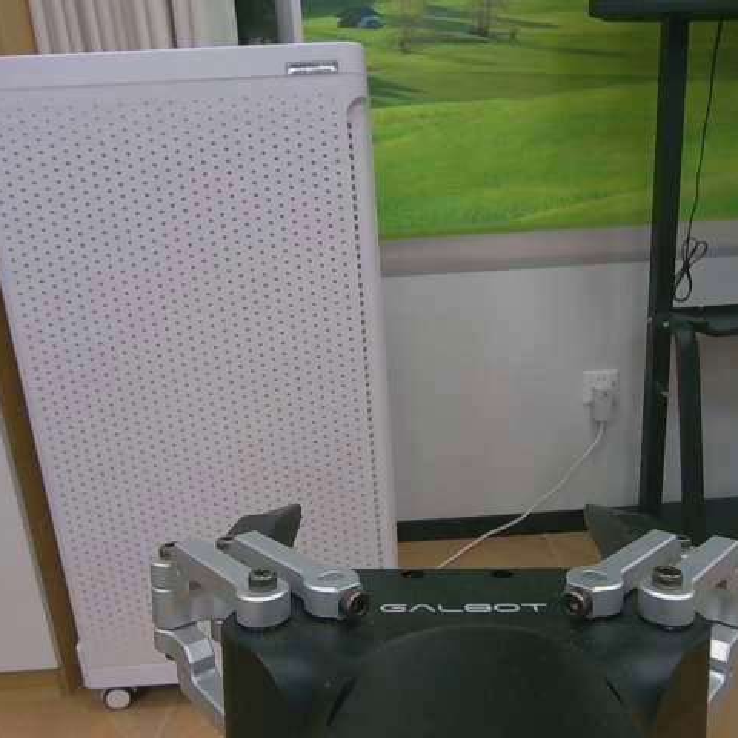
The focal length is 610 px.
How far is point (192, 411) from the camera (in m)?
0.936
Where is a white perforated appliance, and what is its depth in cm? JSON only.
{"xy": [180, 203], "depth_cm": 85.5}
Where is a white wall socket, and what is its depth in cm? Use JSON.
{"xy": [597, 377], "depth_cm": 149.2}
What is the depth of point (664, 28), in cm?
117.4
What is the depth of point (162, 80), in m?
0.815
